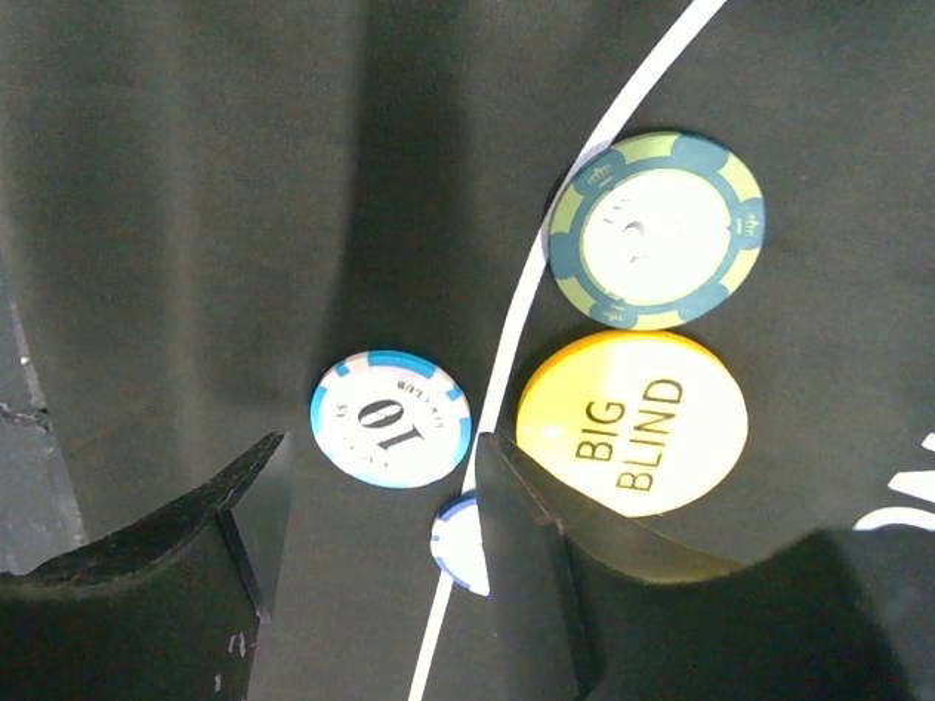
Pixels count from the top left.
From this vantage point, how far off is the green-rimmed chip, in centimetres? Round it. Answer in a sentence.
Along the camera's viewing axis, the green-rimmed chip is 12 cm out.
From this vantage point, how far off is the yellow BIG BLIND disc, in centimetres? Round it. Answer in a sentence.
Along the camera's viewing axis, the yellow BIG BLIND disc is 15 cm out.
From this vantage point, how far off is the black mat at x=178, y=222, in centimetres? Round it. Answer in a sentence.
Along the camera's viewing axis, the black mat is 14 cm out.
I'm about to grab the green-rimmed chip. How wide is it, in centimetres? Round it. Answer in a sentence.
For the green-rimmed chip, the width is 4 cm.
